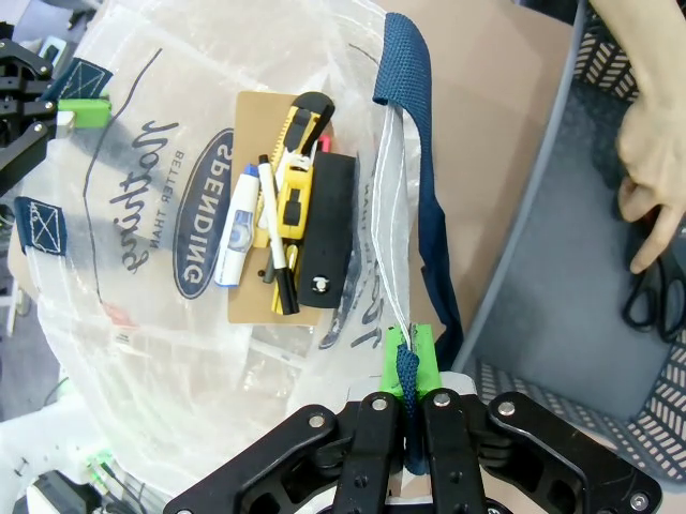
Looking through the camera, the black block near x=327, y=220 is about 8.6 in away.
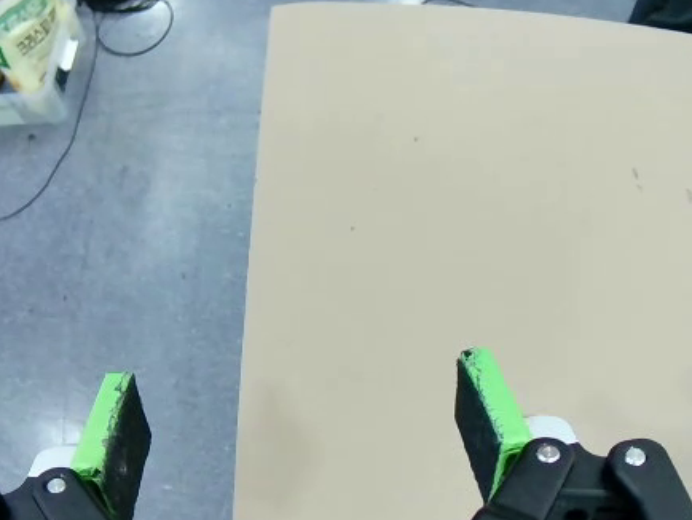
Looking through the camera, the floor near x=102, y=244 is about 56.4 in away.
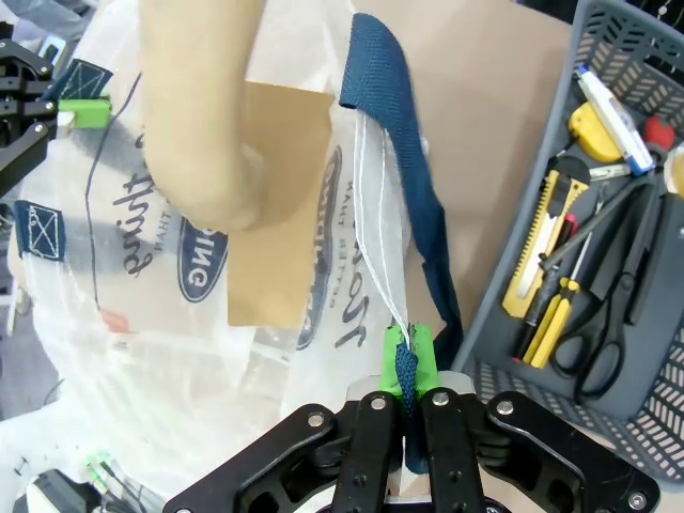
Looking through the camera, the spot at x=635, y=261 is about 9.9 in away.
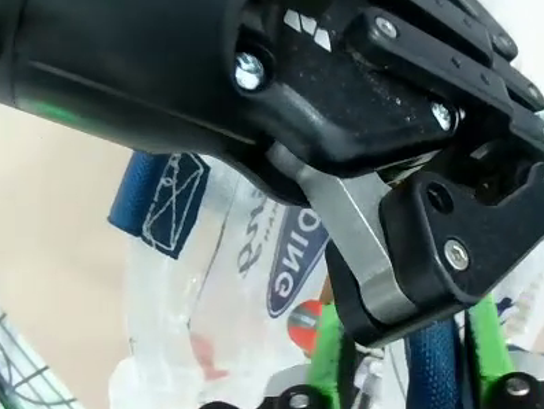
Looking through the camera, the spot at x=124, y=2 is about 3.0 in away.
